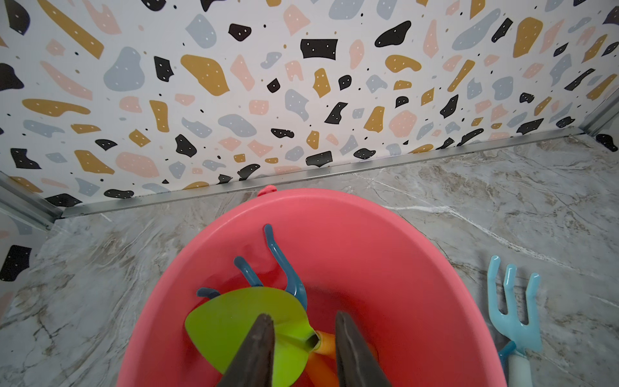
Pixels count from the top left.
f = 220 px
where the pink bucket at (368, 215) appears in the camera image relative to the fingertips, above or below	Above.
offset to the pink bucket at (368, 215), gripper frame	2.0 inches right, then 0.0 inches up, then 3.5 inches forward.
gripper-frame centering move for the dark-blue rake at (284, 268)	0.8 inches left, then 2.2 inches down.
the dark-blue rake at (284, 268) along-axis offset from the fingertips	3.7 inches.
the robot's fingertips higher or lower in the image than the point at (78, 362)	Higher.
